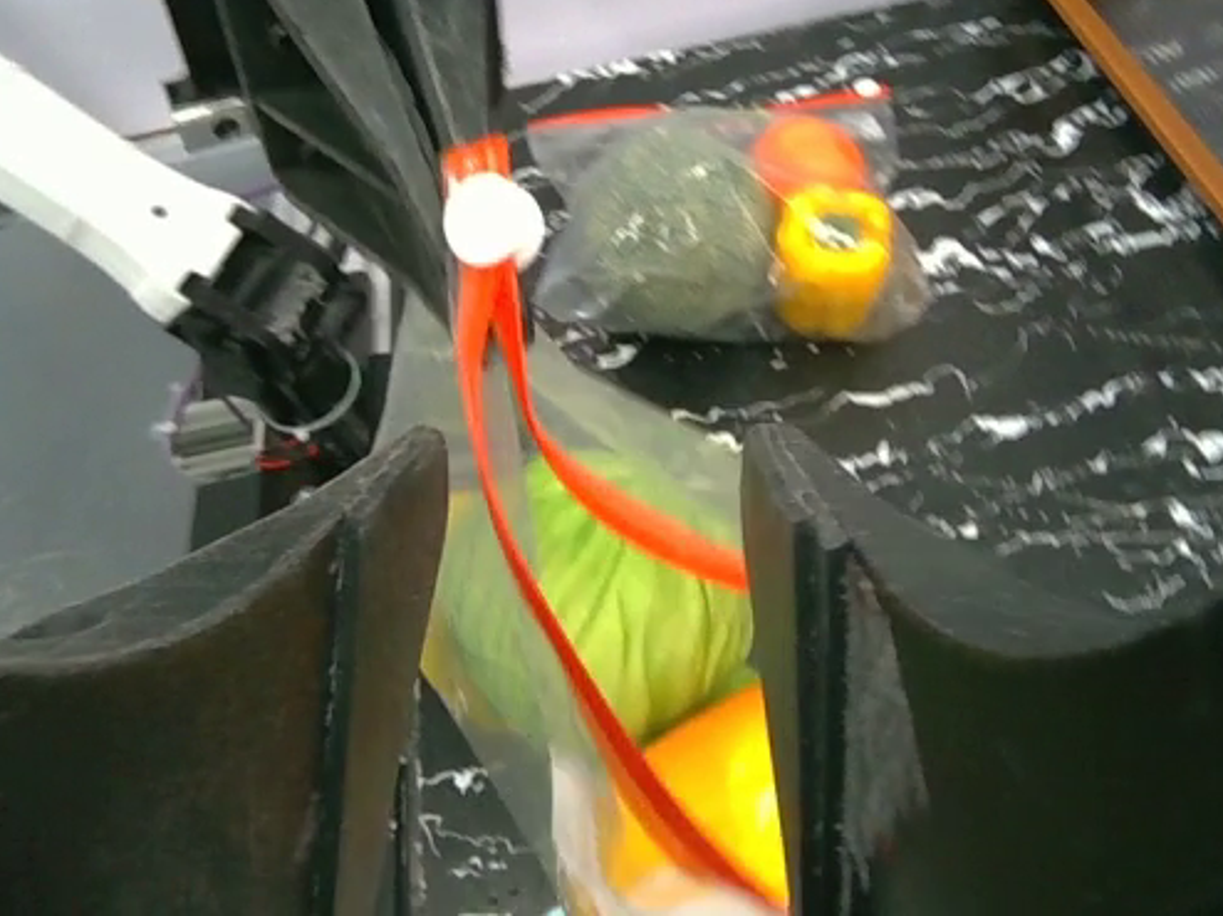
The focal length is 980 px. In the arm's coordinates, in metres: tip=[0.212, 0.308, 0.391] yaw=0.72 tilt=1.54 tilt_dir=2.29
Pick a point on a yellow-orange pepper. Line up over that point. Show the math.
Yellow-orange pepper: at (835, 233)
Spot straight below the gripper: (728, 862)
Gap right in the picture ≈ 0.085 m
Gap up in the picture ≈ 0.295 m
Picture right, in the arm's axes = (cos(yaw), sin(yaw)) = (cos(0.72), sin(0.72)) = (0.752, 0.659)
Picture up, in the arm's axes = (-sin(yaw), cos(yaw)) = (-0.659, 0.752)
Move = gap right × picture right + gap up × picture up = 0.085 × (0.752, 0.659) + 0.295 × (-0.659, 0.752) = (-0.130, 0.278) m
Target = tip + move = (0.212, 0.308) + (-0.130, 0.278) = (0.082, 0.586) m
Distance to move = √((-0.130)² + 0.278²) = 0.307 m
Lined up already (within 0.02 m)? 0.307 ≥ 0.02, so no
